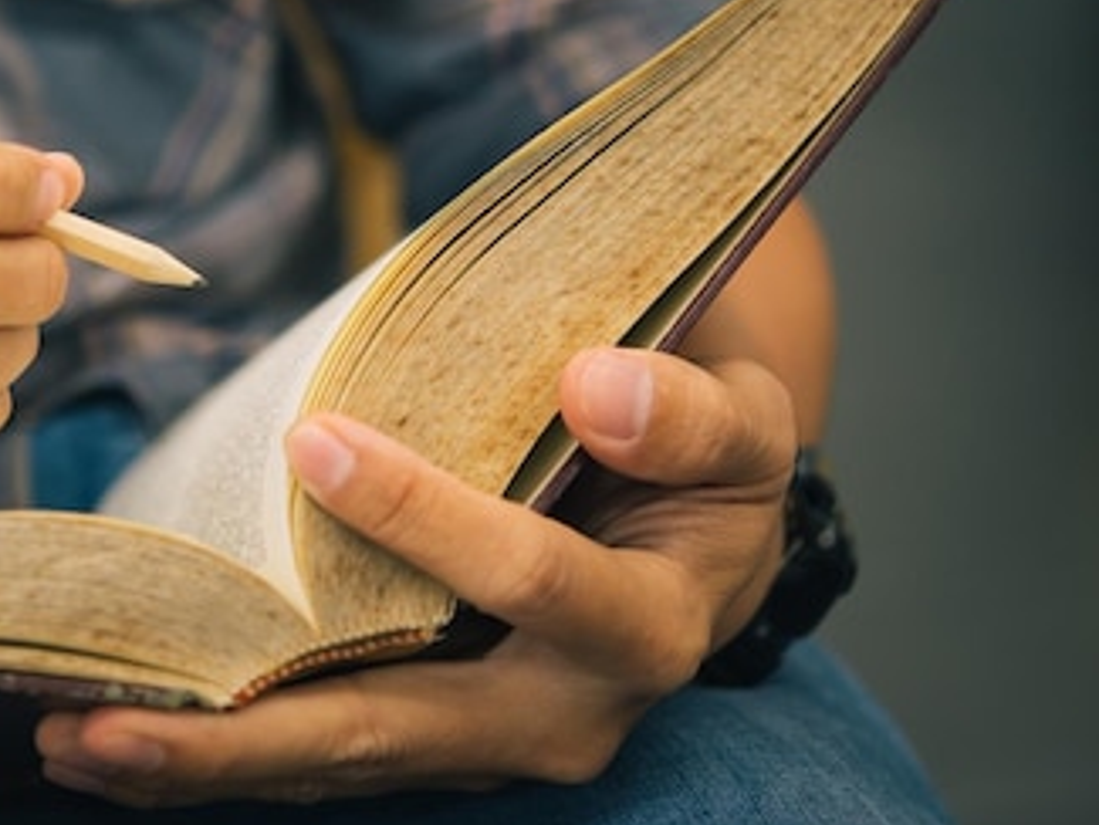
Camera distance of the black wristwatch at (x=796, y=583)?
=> 68.4 cm.
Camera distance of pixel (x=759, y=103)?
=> 60.3 cm.
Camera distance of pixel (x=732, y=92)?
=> 60.7 cm.
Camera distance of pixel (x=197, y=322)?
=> 80.7 cm.
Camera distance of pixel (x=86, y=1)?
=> 79.3 cm.
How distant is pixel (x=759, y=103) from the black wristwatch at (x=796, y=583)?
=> 12.6 cm.
